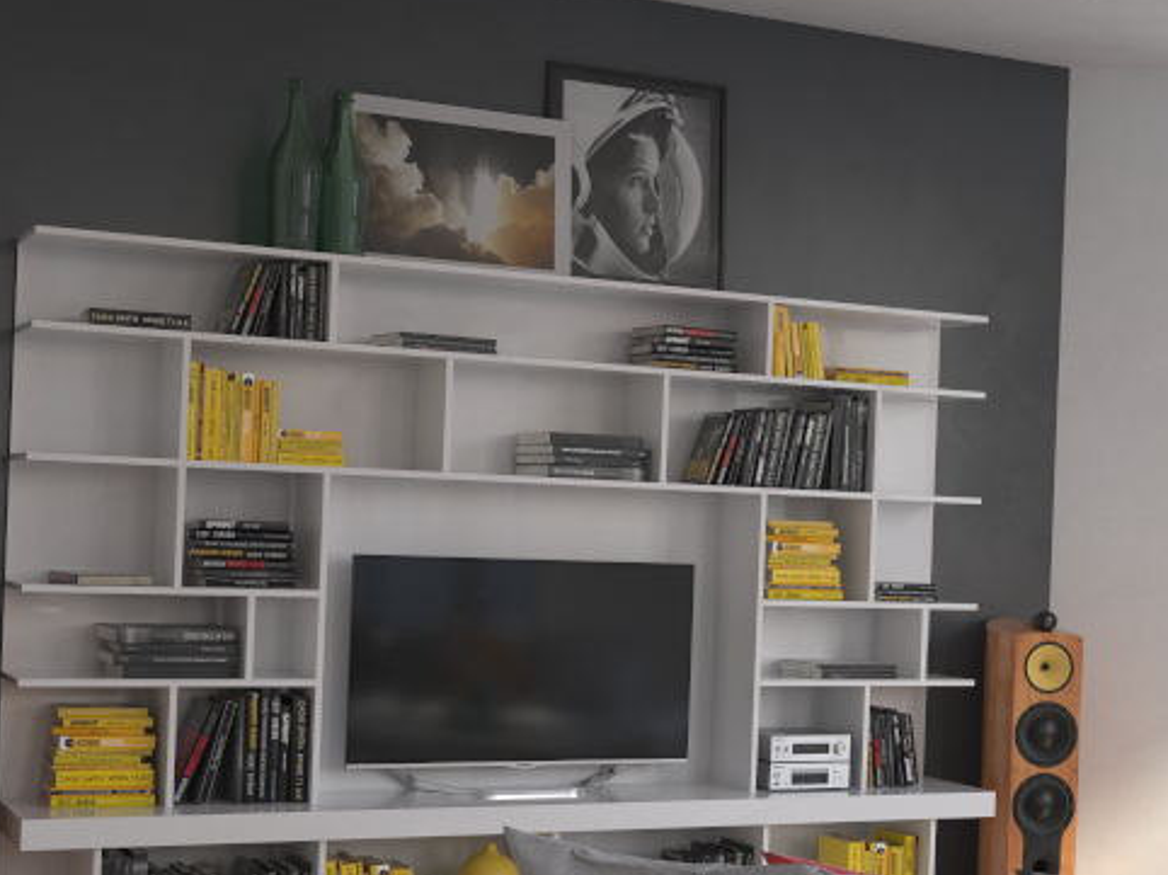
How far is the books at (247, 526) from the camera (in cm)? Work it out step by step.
Opposite edges: (189, 522), (291, 527)
True size ≈ 29.0 cm
Size in pixels = √((291 − 189)² + (527 − 522)²) = 102 px
Focal length ≈ 2150 px
Distance from the camera = focal length × true size ÷ size in pixels = 2150 × 29.0 ÷ 102 = 611.3 cm
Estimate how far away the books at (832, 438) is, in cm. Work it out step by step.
Opposite edges: (837, 392), (837, 490)
True size ≈ 32.0 cm
Size in pixels = 490 − 392 = 98 px
Distance from the camera = focal length × true size ÷ size in pixels = 2150 × 32.0 ÷ 98 = 702.0 cm
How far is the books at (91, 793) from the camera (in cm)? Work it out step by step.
Opposite edges: (46, 792), (154, 796)
True size ≈ 30.0 cm
Size in pixels = √((154 − 46)² + (796 − 792)²) = 108 px
Distance from the camera = focal length × true size ÷ size in pixels = 2150 × 30.0 ÷ 108 = 597.2 cm
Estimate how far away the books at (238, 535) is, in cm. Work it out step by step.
Opposite edges: (185, 532), (292, 535)
True size ≈ 30.5 cm
Size in pixels = √((292 − 185)² + (535 − 532)²) = 107 px
Distance from the camera = focal length × true size ÷ size in pixels = 2150 × 30.5 ÷ 107 = 612.9 cm
